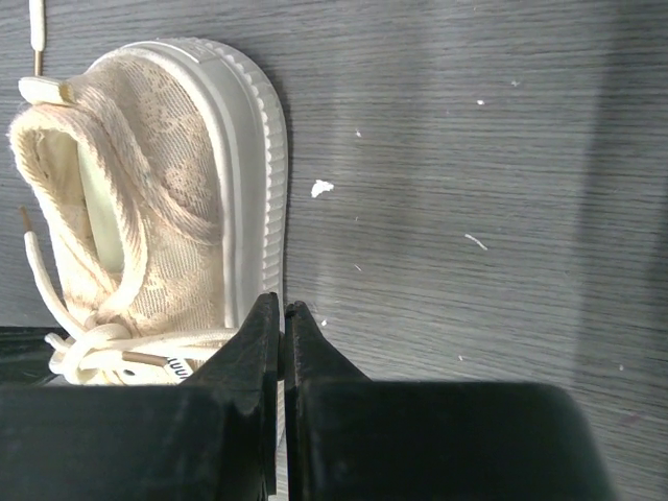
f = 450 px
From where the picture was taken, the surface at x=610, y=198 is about 0.161 m away.
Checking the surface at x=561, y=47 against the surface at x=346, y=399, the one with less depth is the surface at x=346, y=399.
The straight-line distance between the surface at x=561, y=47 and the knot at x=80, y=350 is 0.188 m.
